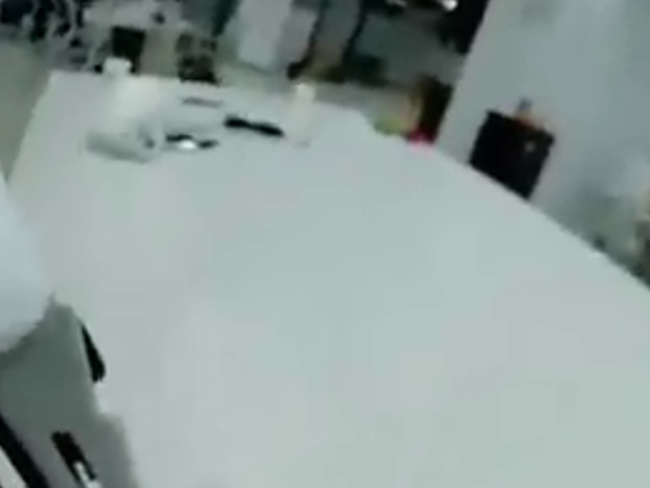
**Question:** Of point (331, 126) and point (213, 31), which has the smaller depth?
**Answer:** point (331, 126)

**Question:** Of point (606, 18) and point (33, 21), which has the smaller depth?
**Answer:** point (606, 18)

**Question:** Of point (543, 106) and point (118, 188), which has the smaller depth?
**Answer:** point (118, 188)

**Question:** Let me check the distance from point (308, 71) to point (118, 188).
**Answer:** around 4.90m

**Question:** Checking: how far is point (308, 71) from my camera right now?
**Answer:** around 5.27m

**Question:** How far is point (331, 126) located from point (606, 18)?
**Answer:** around 1.76m

